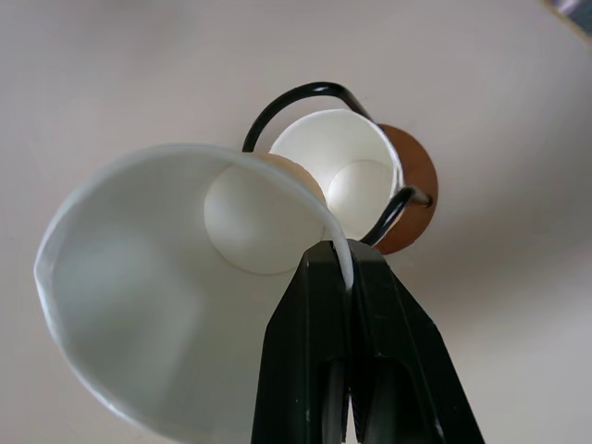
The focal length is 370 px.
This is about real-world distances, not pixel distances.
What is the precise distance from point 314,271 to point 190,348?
2.16 inches

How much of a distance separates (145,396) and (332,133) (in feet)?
0.586

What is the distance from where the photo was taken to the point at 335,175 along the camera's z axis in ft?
0.886

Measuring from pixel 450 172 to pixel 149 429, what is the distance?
9.53 inches

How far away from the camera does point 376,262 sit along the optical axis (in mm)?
75

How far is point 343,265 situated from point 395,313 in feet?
0.048

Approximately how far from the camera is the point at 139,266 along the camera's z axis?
0.104 metres

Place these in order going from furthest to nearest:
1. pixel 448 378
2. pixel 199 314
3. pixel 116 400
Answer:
pixel 199 314 → pixel 116 400 → pixel 448 378

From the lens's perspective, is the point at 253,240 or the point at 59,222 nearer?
the point at 59,222

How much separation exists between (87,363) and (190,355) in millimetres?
29

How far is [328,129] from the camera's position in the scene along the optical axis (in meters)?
0.220

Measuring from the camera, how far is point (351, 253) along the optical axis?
79 millimetres

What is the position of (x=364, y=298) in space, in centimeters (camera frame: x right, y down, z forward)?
(1.3, 1.4, 6.6)

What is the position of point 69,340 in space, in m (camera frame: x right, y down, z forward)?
(-0.049, 0.026, 0.078)

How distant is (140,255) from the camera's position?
104 mm

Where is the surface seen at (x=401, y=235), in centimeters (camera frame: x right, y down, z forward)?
(7.6, 0.8, 26.1)

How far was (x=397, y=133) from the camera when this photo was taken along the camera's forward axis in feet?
0.865

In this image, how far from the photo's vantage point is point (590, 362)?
9.21 inches

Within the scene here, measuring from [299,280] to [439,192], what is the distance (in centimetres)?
21.8

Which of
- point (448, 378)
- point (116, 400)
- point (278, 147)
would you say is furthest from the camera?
point (278, 147)

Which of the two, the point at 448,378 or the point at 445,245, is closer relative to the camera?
the point at 448,378

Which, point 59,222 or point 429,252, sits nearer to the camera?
point 59,222

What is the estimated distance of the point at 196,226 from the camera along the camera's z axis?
0.456ft
